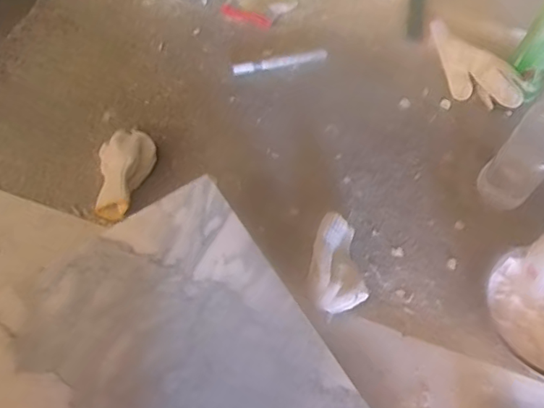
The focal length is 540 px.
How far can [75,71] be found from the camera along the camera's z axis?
29.37 inches

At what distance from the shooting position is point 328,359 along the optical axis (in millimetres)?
540

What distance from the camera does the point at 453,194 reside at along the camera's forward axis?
0.70m

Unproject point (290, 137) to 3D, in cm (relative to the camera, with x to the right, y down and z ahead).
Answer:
(2.5, -8.8, 72.1)

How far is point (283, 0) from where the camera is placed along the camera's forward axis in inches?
33.06

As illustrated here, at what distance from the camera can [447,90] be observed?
2.550ft

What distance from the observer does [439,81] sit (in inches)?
30.94

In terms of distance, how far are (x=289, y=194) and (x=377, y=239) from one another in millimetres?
123

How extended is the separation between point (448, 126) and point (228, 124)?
0.30 meters

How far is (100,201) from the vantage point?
2.058ft

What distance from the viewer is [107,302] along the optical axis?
1.809ft

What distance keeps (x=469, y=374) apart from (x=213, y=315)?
0.28 m

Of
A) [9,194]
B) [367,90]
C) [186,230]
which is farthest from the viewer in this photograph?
[367,90]

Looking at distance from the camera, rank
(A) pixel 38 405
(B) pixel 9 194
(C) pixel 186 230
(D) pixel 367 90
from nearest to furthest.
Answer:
(A) pixel 38 405
(C) pixel 186 230
(B) pixel 9 194
(D) pixel 367 90

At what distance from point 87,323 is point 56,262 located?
0.08 meters

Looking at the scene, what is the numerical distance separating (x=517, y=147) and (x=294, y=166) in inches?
10.66

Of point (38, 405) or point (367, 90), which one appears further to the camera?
point (367, 90)

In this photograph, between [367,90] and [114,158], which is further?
[367,90]

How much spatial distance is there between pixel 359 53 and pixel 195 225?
0.40 meters

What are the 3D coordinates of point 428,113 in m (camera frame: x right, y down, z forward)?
(0.221, -0.127, 0.757)

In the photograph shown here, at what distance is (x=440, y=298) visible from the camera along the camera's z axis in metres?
0.63

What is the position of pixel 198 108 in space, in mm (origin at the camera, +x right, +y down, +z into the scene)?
(-100, -130, 736)

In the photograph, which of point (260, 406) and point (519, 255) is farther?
point (519, 255)
